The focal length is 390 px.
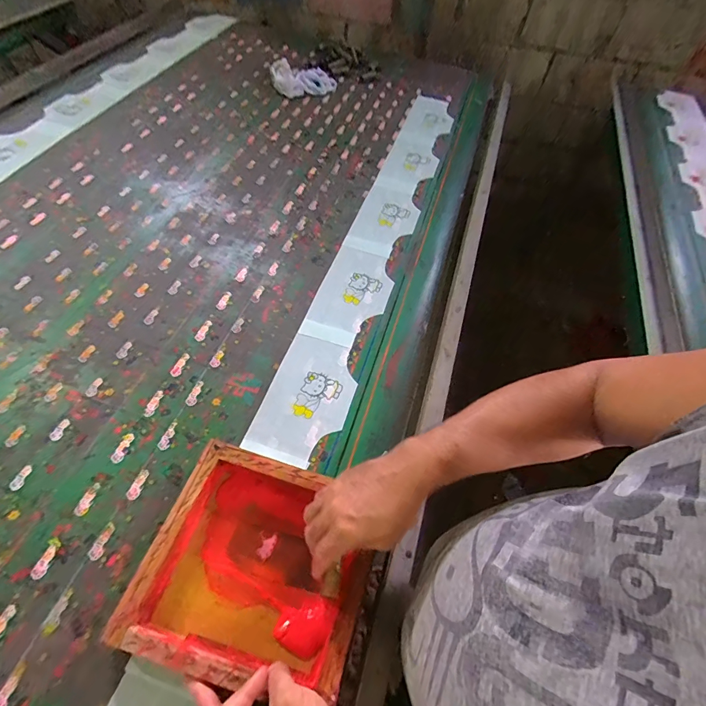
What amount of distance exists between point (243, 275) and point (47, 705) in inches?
25.70

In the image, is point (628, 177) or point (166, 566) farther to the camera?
point (628, 177)

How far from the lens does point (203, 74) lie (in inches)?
49.71

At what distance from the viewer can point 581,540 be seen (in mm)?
295

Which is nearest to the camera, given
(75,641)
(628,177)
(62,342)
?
(75,641)

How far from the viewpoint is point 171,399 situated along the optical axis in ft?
2.035

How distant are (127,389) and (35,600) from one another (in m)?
0.287

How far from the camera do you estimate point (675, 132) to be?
1.345 metres

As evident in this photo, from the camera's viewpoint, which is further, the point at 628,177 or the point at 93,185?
the point at 628,177

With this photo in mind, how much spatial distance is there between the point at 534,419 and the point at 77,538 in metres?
0.581

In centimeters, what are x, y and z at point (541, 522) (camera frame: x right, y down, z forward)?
(17.1, 15.3, 35.2)

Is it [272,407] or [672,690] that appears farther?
[272,407]

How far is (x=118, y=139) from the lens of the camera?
102.6 cm

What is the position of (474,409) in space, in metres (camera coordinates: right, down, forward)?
(0.137, 0.064, 0.441)

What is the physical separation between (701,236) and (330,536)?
3.959 ft

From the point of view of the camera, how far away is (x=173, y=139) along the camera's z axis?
1034mm

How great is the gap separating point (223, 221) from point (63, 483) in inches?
23.03

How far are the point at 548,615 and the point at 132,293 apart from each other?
781 mm

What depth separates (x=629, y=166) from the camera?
3.648ft

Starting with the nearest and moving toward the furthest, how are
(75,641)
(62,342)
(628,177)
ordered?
(75,641), (62,342), (628,177)

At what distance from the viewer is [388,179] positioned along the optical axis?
101.4 cm

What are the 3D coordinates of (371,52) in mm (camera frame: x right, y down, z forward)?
(96, -1583, 2052)

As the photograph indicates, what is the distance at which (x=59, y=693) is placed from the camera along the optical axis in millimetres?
419
